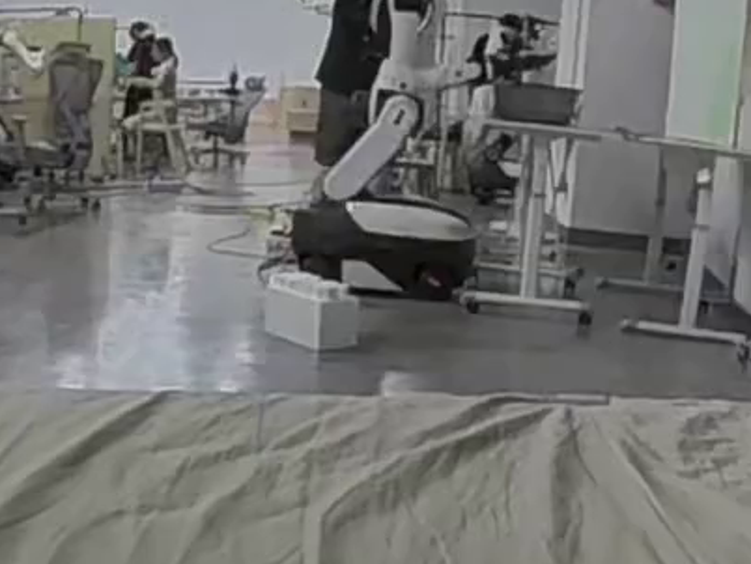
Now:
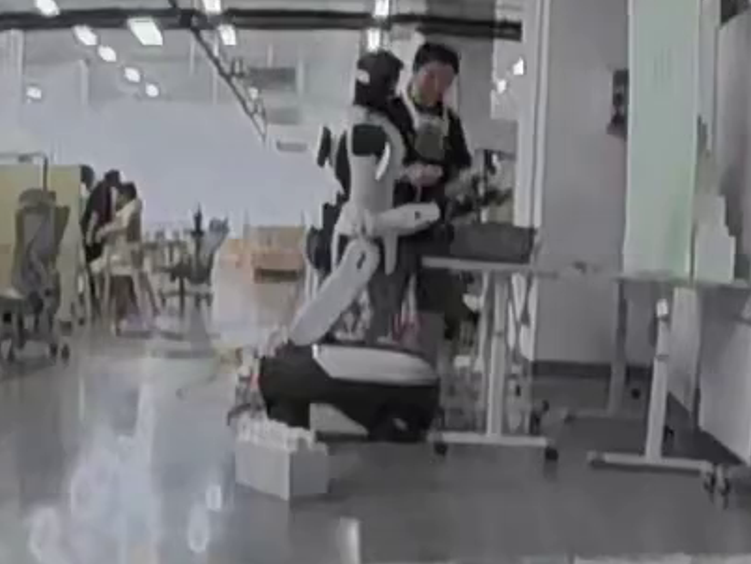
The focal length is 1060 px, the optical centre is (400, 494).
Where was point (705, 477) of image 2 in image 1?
[739, 348]
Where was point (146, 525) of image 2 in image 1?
[174, 374]
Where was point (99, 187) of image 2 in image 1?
[136, 42]
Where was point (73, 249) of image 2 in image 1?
[106, 103]
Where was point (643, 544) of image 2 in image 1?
[680, 393]
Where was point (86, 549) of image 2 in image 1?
[114, 387]
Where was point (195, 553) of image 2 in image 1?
[223, 391]
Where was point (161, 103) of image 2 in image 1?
out of view
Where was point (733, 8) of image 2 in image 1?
out of view
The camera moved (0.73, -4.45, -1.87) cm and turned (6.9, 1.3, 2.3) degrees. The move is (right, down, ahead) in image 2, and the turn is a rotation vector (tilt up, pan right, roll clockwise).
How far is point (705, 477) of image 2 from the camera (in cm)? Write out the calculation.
Match in image 1: (739, 348)
Lens distortion: too large to triangulate
Depth ~ 379.8 cm
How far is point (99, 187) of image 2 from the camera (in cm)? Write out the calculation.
Match in image 1: (136, 42)
Lens distortion: too large to triangulate
Depth ~ 665.2 cm
